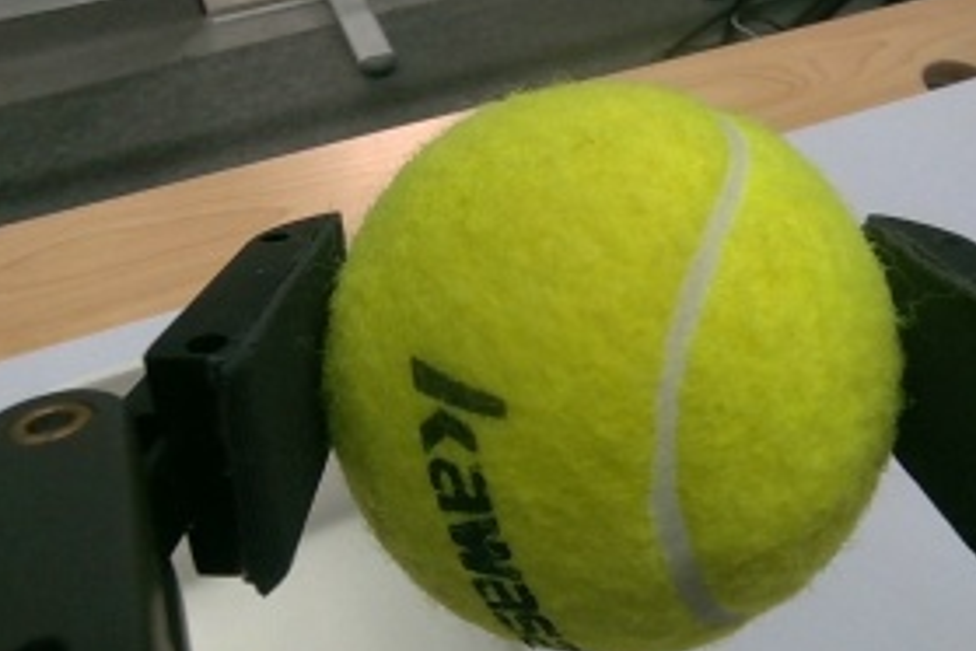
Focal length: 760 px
Query: Judging by the image, how wide do you think the yellow tennis ball at (617, 358) is in m? Tell me briefly.
Result: The yellow tennis ball at (617, 358) is roughly 0.065 m across.
